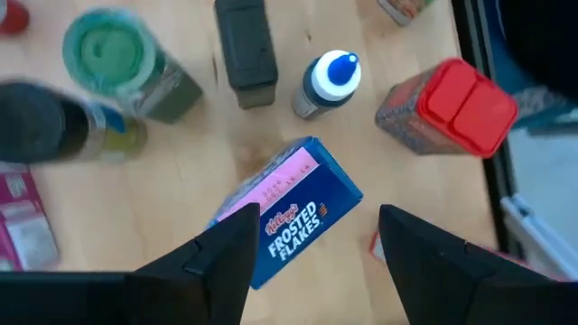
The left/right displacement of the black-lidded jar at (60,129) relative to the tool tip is 128 millimeters left.
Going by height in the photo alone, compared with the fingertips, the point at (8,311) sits lower.
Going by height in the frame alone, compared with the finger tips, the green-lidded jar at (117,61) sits higher.
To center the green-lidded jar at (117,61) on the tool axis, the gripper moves 97 millimeters left and 55 millimeters up.
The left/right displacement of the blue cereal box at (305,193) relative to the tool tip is 4 millimeters left.
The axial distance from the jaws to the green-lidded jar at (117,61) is 57 millimeters.
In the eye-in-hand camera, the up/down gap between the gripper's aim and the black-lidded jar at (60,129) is 22 millimeters up.
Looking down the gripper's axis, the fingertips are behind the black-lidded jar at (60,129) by 47 millimeters.
